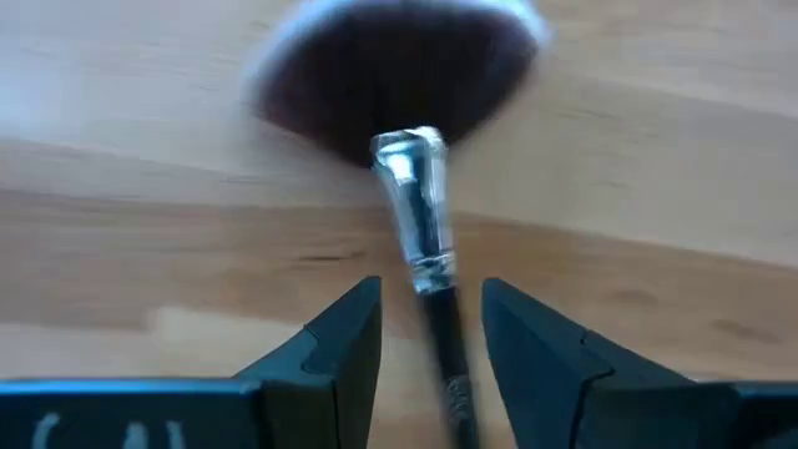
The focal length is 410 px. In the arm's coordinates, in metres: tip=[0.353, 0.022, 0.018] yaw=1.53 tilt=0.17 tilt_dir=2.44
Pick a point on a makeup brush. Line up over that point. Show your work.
Makeup brush: pixel (419, 198)
Going straight down, the gripper lands at: (434, 289)
Offset right in the picture ≈ -0.005 m
Offset up in the picture ≈ 0.027 m
Picture right, in the arm's axes = (cos(yaw), sin(yaw)) = (cos(1.53), sin(1.53)) = (0.041, 0.999)
Picture up, in the arm's axes = (-sin(yaw), cos(yaw)) = (-0.999, 0.041)
Move = offset right · picture right + offset up · picture up = -0.005 · (0.041, 0.999) + 0.027 · (-0.999, 0.041) = (-0.027, -0.004) m
Target = tip + move = (0.353, 0.022) + (-0.027, -0.004) = (0.326, 0.018) m
Distance to move = √((-0.027)² + (-0.004)²) = 0.027 m
Lined up to begin with (within 0.02 m)? 0.027 ≥ 0.02, so no
